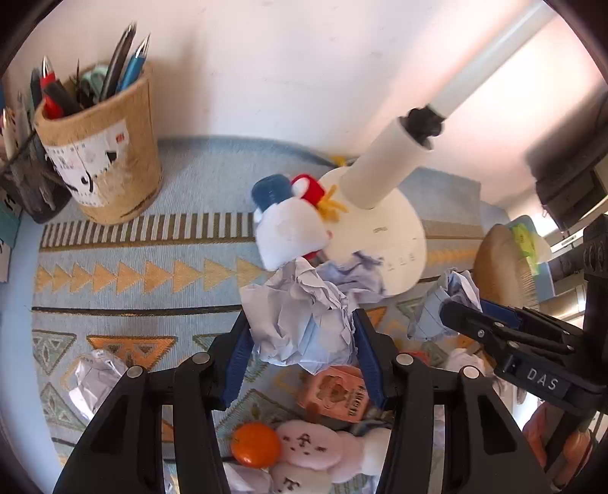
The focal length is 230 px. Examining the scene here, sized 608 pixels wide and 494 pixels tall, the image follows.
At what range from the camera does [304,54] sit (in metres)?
0.143

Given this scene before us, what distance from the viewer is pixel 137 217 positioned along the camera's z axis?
0.569 feet

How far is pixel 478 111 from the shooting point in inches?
7.79

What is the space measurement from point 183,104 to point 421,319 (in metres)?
0.279

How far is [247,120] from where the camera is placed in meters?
0.206

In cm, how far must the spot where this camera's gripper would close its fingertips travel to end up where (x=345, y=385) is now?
8.6

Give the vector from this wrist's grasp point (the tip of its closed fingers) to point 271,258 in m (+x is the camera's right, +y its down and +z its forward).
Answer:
(-0.024, -0.031, 0.055)

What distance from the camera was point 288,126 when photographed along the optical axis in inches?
8.80

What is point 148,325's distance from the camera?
0.486 ft

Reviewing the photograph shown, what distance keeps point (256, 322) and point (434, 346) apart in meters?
0.237

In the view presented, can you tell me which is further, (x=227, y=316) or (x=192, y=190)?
(x=192, y=190)

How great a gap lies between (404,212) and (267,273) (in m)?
0.183

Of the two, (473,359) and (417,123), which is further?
(473,359)

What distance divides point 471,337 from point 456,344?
0.168m

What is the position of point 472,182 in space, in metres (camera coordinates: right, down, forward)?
(0.341, -0.141, 0.359)

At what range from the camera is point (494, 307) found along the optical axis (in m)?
0.140

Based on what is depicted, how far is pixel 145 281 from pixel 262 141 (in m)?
0.185

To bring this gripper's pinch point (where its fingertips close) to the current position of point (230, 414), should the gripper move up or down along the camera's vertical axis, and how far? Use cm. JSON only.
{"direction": "down", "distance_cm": 9.1}

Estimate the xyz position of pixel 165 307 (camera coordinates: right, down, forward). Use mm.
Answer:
(-107, 43, 159)

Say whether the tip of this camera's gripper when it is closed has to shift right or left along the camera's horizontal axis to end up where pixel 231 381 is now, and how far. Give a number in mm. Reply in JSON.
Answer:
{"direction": "left", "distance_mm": 24}

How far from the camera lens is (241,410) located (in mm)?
148

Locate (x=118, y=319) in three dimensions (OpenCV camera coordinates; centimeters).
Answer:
(-14.7, 5.3, 13.9)

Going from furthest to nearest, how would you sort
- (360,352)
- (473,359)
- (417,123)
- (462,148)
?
(462,148), (473,359), (417,123), (360,352)

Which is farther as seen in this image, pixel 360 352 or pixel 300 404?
pixel 300 404

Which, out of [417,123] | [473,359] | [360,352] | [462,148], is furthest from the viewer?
[462,148]

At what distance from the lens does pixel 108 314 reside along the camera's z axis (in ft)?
0.449

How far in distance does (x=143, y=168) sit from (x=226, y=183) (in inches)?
3.46
